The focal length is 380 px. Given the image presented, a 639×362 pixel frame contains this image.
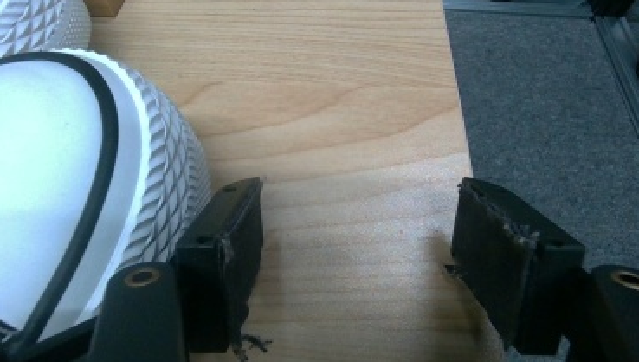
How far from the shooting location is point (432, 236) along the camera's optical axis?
0.110 m

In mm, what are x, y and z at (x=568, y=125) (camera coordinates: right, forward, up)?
(564, 845, 125)

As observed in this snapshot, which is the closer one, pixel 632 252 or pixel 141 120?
pixel 141 120

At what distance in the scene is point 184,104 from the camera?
13.8 cm

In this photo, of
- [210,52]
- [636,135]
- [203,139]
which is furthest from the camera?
[636,135]

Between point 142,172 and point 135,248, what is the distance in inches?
0.61

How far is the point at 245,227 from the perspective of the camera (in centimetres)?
7.8

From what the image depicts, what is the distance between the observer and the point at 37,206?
0.225 feet

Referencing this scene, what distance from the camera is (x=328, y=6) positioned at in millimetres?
167

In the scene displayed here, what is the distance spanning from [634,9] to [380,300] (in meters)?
1.373

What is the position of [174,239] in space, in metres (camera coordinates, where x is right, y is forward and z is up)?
(-0.031, 0.081, -0.013)

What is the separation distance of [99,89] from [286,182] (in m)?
0.058

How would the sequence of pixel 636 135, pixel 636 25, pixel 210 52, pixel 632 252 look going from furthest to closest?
pixel 636 25, pixel 636 135, pixel 632 252, pixel 210 52

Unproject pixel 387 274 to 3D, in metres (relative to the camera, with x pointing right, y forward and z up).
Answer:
(0.019, 0.105, -0.026)

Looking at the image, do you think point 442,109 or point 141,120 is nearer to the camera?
point 141,120

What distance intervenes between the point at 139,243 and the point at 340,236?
0.056 meters

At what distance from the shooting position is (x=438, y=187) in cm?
11.9

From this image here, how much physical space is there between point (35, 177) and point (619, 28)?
133.5 centimetres

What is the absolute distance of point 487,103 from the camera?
34.77 inches

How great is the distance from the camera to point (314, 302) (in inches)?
3.99

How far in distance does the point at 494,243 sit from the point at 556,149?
88.3cm

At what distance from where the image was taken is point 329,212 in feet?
0.378

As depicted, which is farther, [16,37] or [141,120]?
[16,37]
